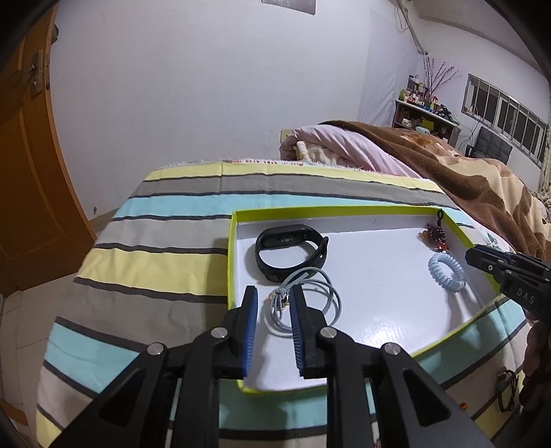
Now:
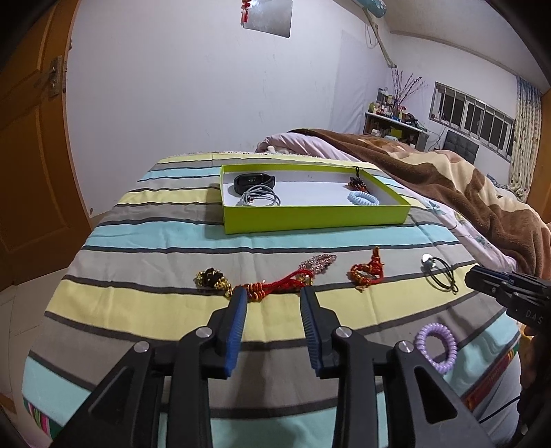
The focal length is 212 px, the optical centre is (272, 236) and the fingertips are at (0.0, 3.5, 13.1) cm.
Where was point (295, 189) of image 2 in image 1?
[356, 246]
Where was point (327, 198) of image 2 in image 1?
[401, 264]
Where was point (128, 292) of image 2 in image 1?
out of view
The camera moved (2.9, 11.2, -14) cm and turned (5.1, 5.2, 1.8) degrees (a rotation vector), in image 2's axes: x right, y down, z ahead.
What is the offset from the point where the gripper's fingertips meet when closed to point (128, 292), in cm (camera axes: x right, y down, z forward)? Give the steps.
In image 1: out of view, so can't triangulate
Estimated depth ≈ 15.5 cm
Right of the camera ≈ -13.0 cm
Down from the camera ≈ 5.0 cm
From the fingertips = (right, down, depth) − fingertips = (-13.0, 5.0, 15.5) − (0.0, 3.5, 13.1) = (-13.0, 1.5, 2.4) cm
Is that point where the fingertips would close? no
